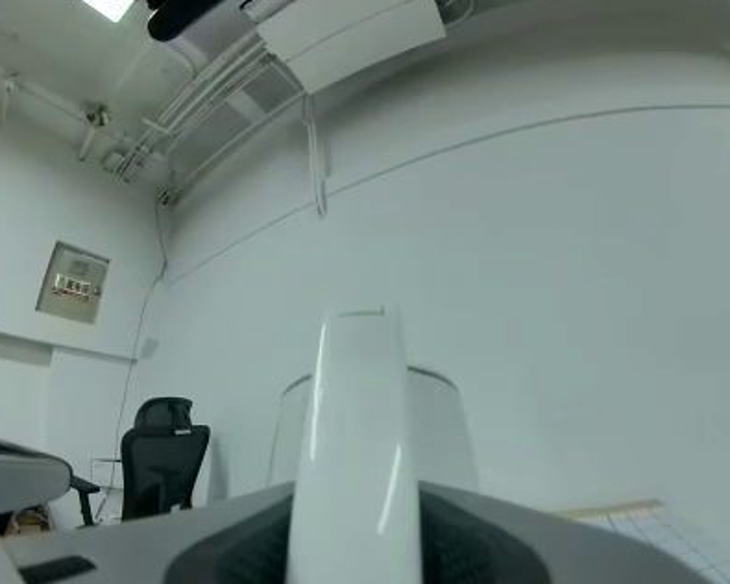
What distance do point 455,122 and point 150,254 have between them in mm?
2414

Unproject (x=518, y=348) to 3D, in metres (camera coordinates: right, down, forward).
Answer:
(0.451, 0.153, 0.747)

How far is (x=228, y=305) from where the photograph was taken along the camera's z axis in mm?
1481

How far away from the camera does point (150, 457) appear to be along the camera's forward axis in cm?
79.9

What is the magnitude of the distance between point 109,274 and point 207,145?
4.222 ft

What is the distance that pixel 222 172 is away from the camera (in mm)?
2118

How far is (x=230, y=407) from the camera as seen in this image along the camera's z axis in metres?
1.21

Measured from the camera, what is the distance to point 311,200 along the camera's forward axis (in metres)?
1.43

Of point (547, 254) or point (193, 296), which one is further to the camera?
point (193, 296)

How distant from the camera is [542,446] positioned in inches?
24.11

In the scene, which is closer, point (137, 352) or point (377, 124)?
point (377, 124)

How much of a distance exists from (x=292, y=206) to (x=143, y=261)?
1.54 m

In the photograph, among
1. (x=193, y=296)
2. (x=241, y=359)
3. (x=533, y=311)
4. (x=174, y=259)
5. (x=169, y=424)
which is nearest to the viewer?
(x=533, y=311)

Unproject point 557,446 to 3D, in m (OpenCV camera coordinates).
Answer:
(0.529, 0.398, 0.594)

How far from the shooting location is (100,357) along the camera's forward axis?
4.956ft

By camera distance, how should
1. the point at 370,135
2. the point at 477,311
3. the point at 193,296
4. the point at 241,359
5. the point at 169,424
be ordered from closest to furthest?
the point at 477,311 < the point at 169,424 < the point at 241,359 < the point at 370,135 < the point at 193,296

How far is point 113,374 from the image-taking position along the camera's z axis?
1.55 meters

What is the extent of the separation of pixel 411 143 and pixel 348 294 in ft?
2.52

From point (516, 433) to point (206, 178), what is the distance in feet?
8.98

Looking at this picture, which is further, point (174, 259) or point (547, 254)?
point (174, 259)

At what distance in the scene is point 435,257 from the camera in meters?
0.98

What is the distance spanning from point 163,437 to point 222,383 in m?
0.44

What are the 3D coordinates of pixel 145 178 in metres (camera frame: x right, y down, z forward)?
(-1.904, -1.074, 2.062)
